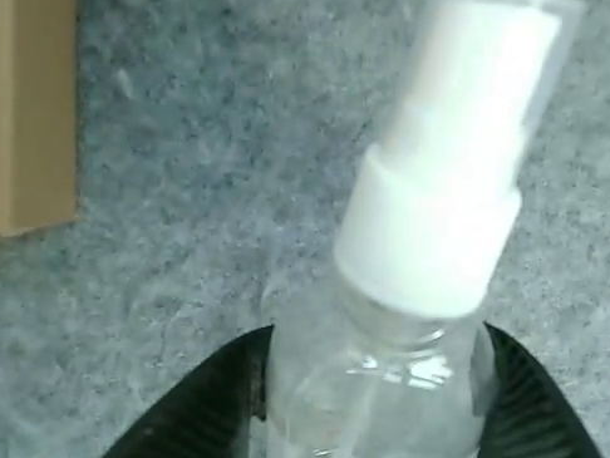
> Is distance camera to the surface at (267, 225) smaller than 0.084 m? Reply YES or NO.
NO
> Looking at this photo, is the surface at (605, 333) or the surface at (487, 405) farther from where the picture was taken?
surface at (605, 333)
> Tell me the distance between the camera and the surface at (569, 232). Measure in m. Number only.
0.162
